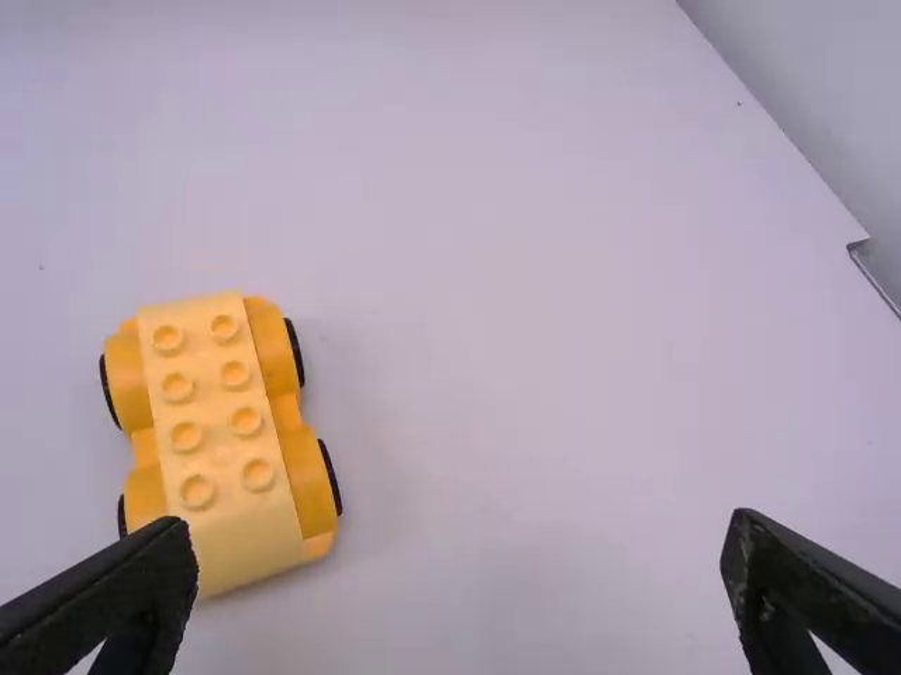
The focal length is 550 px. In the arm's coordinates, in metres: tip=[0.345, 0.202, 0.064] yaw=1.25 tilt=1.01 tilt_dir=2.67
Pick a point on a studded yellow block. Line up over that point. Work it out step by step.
Studded yellow block: at (202, 383)
Where the gripper would land: (381, 605)
Gap right in the image ≈ -0.062 m
Gap up in the image ≈ 0.054 m
Image right, in the arm's axes = (cos(yaw), sin(yaw)) = (cos(1.25), sin(1.25)) = (0.315, 0.949)
Image up, in the arm's axes = (-sin(yaw), cos(yaw)) = (-0.949, 0.315)
Move = gap right × image right + gap up × image up = -0.062 × (0.315, 0.949) + 0.054 × (-0.949, 0.315) = (-0.071, -0.042) m
New position = tip + move = (0.345, 0.202) + (-0.071, -0.042) = (0.274, 0.160) m
Distance to move = √((-0.071)² + (-0.042)²) = 0.082 m
Lined up to begin with (within 0.02 m)? 0.082 ≥ 0.02, so no
